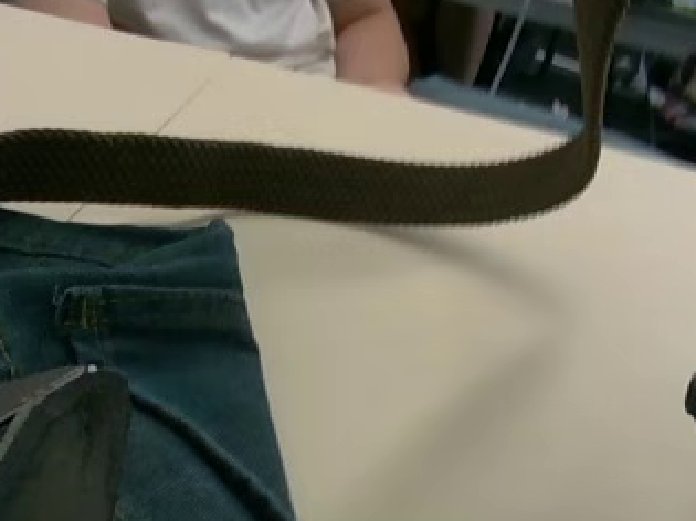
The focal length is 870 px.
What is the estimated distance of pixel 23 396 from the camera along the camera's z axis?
0.080 m

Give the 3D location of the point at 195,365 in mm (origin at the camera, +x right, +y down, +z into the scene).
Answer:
(-52, 36, 294)

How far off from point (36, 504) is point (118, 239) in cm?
28.9

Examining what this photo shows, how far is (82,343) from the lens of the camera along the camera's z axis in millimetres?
284

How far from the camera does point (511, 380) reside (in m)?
0.360

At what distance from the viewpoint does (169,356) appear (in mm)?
292

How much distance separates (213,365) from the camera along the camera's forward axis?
0.976 ft

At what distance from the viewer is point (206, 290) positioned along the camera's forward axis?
0.314 metres

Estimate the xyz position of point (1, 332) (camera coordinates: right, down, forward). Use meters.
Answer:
(-0.109, 0.023, 0.272)

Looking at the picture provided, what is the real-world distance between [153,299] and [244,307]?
3.5cm

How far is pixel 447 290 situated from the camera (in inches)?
16.14

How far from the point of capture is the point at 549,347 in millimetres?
390

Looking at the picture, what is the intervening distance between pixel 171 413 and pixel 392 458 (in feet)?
0.274

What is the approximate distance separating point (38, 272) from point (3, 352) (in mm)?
32

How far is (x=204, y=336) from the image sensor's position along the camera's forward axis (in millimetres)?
305

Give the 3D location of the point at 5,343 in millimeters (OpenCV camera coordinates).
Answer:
(-107, 26, 270)
